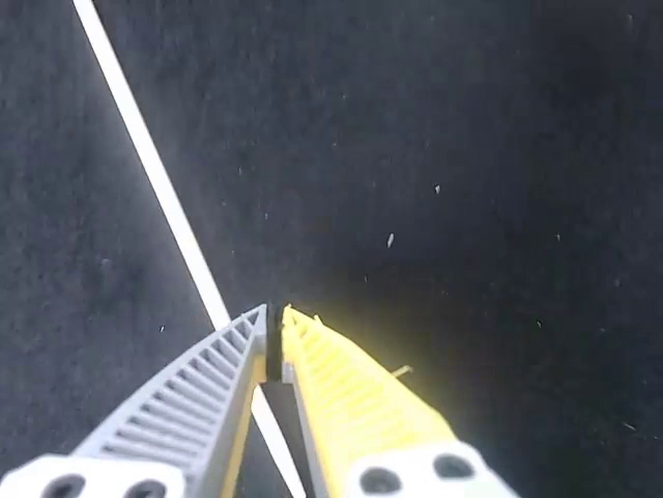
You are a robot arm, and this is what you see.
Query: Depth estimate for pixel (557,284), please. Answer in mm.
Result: About 172 millimetres.
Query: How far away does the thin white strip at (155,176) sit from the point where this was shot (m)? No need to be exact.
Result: 0.17 metres or so.
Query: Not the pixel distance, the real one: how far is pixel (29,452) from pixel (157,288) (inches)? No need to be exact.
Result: They're about 3 inches apart.
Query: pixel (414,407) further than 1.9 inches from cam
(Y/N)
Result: Y.
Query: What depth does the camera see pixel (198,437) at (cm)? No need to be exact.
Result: Roughly 8 centimetres from the viewpoint.
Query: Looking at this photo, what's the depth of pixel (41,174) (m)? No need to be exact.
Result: Approximately 0.17 metres.
